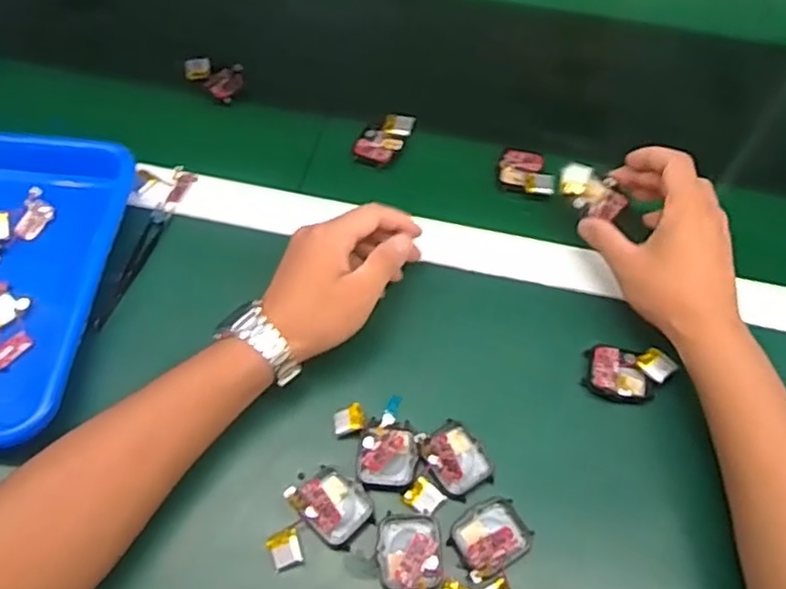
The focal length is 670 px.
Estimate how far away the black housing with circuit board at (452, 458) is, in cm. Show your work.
Opposite edges: (434, 430), (476, 487)
Actual span ≈ 4.6 cm
Span in the image = √((476 − 434)² + (487 − 430)²) = 71 px
Depth = focal length × actual span / span in the image = 670 × 4.6 / 71 = 43.4 cm
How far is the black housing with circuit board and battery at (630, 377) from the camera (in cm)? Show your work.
Opposite edges: (586, 363), (678, 369)
Actual span ≈ 6.5 cm
Span in the image = √((678 − 586)² + (369 − 363)²) = 92 px
Depth = focal length × actual span / span in the image = 670 × 6.5 / 92 = 47.3 cm
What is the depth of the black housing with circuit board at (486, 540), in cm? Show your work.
Opposite edges: (459, 558), (520, 517)
Actual span ≈ 4.5 cm
Span in the image = √((520 − 459)² + (558 − 517)²) = 73 px
Depth = focal length × actual span / span in the image = 670 × 4.5 / 73 = 41.3 cm
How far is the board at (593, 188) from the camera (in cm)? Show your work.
Opposite edges: (565, 165), (616, 217)
Actual span ≈ 5.5 cm
Span in the image = √((616 − 565)² + (217 − 165)²) = 73 px
Depth = focal length × actual span / span in the image = 670 × 5.5 / 73 = 50.5 cm
